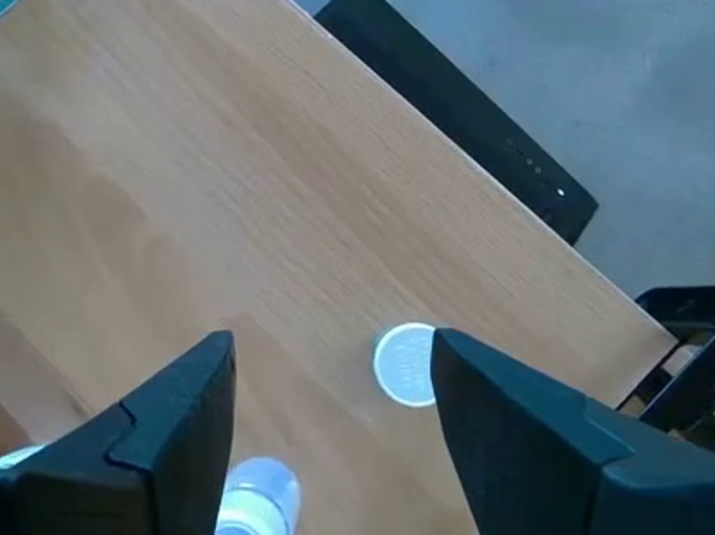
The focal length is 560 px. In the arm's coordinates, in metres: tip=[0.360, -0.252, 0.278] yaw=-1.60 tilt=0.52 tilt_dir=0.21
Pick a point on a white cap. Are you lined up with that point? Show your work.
White cap: at (403, 351)
Going straight down, the gripper lands at: (355, 345)
Gap right in the image ~ 0.016 m
Gap up in the image ~ -0.001 m
Image right, in the arm's axes = (cos(yaw), sin(yaw)) = (cos(-1.60), sin(-1.60)) = (-0.029, -1.000)
Image up, in the arm's axes = (-sin(yaw), cos(yaw)) = (1.000, -0.029)
Move = gap right * image right + gap up * image up = 0.016 * (-0.029, -1.000) + (-0.001) * (1.000, -0.029) = (-0.001, -0.016) m
New position = tip + move = (0.360, -0.252) + (-0.001, -0.016) = (0.359, -0.268) m
Distance to move = sqrt((-0.001)**2 + (-0.016)**2) = 0.016 m
Lined up (within 0.02 m)? 0.016 < 0.02, so yes
